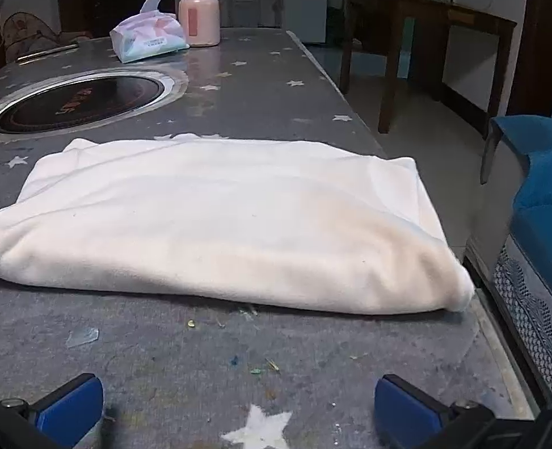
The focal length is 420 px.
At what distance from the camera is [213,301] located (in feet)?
0.685

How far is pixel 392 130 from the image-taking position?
234.9 cm

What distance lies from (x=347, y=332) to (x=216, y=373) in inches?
2.60

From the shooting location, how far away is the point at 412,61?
329.0cm

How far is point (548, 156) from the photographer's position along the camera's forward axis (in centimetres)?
89.1

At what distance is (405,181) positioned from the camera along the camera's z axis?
0.277 meters

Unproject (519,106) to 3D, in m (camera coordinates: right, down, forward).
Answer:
(1.396, -0.704, 2.067)

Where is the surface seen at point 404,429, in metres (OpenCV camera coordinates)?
(0.040, 0.059, 0.111)

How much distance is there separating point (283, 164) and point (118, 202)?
116 mm

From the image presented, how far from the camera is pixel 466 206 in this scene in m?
1.678

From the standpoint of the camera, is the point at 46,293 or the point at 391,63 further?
the point at 391,63

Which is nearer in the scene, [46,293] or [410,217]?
[46,293]

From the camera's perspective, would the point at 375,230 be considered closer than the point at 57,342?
No

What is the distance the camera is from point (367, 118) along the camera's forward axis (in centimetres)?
246.3

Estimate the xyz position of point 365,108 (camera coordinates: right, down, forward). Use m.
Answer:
(0.581, -0.759, 2.632)

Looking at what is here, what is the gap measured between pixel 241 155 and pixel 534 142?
0.959 metres

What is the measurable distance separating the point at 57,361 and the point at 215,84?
45.3 cm

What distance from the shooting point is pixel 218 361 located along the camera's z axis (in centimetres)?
17.8

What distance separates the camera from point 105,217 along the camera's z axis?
22.3cm

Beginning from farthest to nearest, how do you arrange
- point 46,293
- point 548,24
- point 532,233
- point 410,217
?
point 548,24, point 532,233, point 410,217, point 46,293

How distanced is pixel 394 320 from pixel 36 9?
4523 millimetres

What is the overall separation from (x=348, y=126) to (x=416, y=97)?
288.8cm

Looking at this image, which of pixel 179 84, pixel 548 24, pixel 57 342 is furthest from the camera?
pixel 548 24
